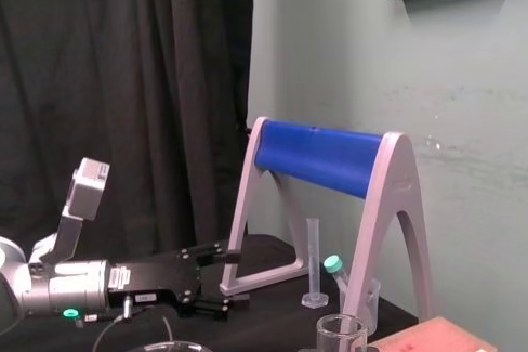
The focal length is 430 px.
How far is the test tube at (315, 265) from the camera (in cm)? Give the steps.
Physical span ≈ 13.8 cm
Opposite edges: (315, 218), (315, 308)
Apparent span = 308 − 218 = 90 px
Depth = focal length × physical span / apparent span = 430 × 13.8 / 90 = 65.9 cm
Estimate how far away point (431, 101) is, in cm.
85.3
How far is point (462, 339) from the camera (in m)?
0.461
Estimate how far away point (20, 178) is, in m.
1.133
